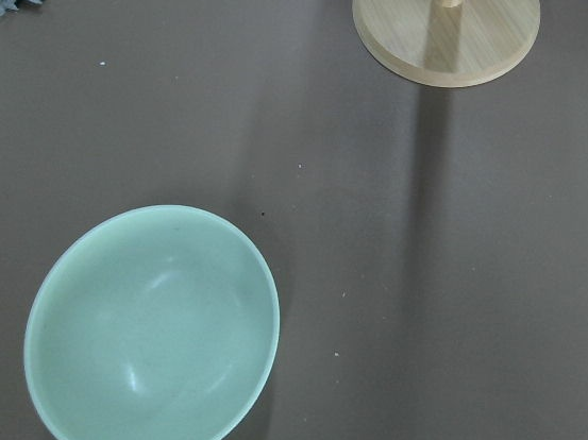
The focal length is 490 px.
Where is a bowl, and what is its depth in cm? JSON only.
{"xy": [152, 331], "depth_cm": 30.8}
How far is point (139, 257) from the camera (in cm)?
30.4
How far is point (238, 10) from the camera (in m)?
0.406
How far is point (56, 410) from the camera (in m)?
0.251
